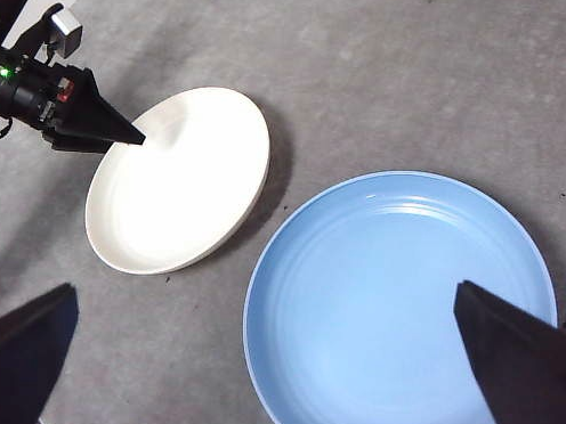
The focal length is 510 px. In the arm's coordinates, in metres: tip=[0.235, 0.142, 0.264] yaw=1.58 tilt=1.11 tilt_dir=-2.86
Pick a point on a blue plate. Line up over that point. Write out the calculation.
Blue plate: pixel (356, 359)
Going straight down, the gripper lands: below the image
Gap right in the image: about -0.051 m
Gap up in the image: about 0.062 m
Image right, in the arm's axes = (cos(yaw), sin(yaw)) = (cos(1.58), sin(1.58)) = (-0.009, 1.000)
Image up, in the arm's axes = (-sin(yaw), cos(yaw)) = (-1.000, -0.009)
Move = gap right * image right + gap up * image up = -0.051 * (-0.009, 1.000) + 0.062 * (-1.000, -0.009) = (-0.062, -0.052) m
Target = tip + move = (0.235, 0.142) + (-0.062, -0.052) = (0.173, 0.090) m
Length of the move = sqrt((-0.062)^2 + (-0.052)^2) = 0.081 m
Lined up before the move (within 0.02 m)? 0.081 >= 0.02, so no
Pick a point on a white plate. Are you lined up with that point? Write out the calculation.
White plate: pixel (169, 198)
Going straight down, the gripper lands: below the image
Gap right in the image: about -0.213 m
Gap up in the image: about 0.233 m
Image right, in the arm's axes = (cos(yaw), sin(yaw)) = (cos(1.58), sin(1.58)) = (-0.009, 1.000)
Image up, in the arm's axes = (-sin(yaw), cos(yaw)) = (-1.000, -0.009)
Move = gap right * image right + gap up * image up = -0.213 * (-0.009, 1.000) + 0.233 * (-1.000, -0.009) = (-0.231, -0.215) m
Target = tip + move = (0.235, 0.142) + (-0.231, -0.215) = (0.004, -0.073) m
Length of the move = sqrt((-0.231)^2 + (-0.215)^2) = 0.316 m
Lined up (within 0.02 m)? 0.316 >= 0.02, so no
